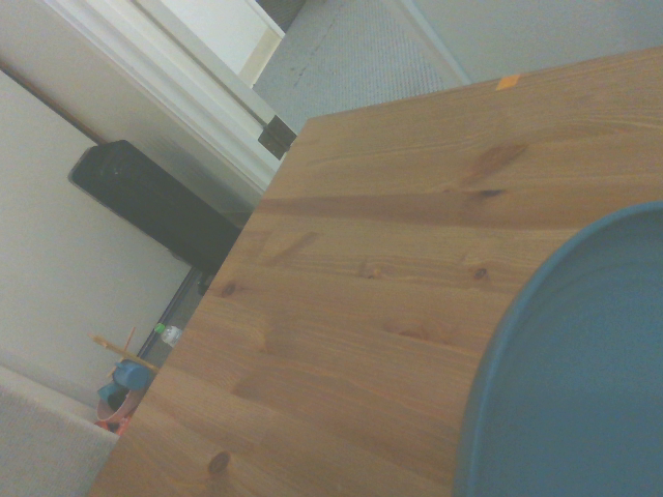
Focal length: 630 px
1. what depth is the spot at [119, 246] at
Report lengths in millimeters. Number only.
2534
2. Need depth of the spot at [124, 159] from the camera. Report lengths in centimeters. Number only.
207.4
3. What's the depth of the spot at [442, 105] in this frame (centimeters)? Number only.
64.5
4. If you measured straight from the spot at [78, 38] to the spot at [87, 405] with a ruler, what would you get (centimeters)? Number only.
137.8
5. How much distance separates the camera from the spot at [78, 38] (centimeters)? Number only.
180.1
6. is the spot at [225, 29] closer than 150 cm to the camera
no
